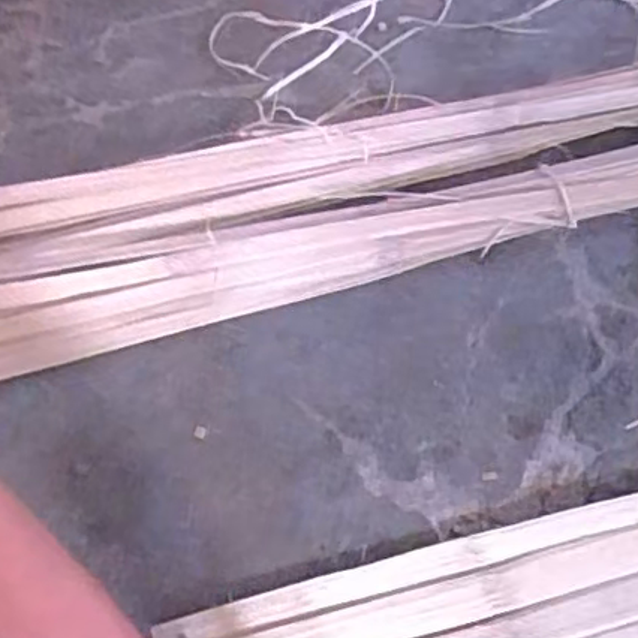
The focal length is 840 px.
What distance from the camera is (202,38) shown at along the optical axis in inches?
31.70

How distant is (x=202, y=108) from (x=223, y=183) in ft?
0.425

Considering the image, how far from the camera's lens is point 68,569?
1.276ft

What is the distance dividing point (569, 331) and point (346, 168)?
21.4cm

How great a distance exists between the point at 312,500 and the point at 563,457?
0.569 feet

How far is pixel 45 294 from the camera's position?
1.984 ft

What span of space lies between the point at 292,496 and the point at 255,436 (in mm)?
51

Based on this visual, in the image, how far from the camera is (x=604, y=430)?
0.580m

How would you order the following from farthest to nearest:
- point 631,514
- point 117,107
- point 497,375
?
point 117,107 → point 497,375 → point 631,514

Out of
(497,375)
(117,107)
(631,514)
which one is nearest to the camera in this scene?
(631,514)

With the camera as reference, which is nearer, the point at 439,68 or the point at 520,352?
the point at 520,352

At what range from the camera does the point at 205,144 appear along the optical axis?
0.660m

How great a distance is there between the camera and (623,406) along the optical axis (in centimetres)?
59.1

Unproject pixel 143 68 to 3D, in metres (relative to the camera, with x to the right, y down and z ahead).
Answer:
(-0.167, -0.238, 0.793)

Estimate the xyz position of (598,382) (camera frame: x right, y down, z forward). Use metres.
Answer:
(0.201, 0.045, 0.602)

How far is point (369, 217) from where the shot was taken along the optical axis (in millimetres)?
642

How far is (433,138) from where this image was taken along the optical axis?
0.676 metres

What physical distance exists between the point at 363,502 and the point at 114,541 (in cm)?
16.2

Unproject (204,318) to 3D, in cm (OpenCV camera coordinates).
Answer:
(-8.5, -0.1, 62.5)

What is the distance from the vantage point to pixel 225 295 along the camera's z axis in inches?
24.52

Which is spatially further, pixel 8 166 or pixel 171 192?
pixel 8 166

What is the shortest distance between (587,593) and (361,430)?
17.8 cm
